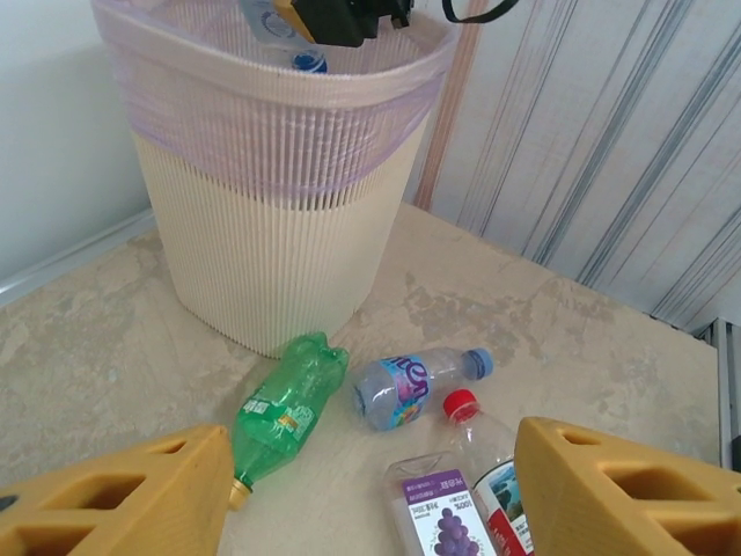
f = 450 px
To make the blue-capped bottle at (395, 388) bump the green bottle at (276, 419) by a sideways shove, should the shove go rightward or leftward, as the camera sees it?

leftward

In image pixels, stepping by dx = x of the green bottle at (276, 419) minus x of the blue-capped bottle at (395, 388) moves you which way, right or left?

left

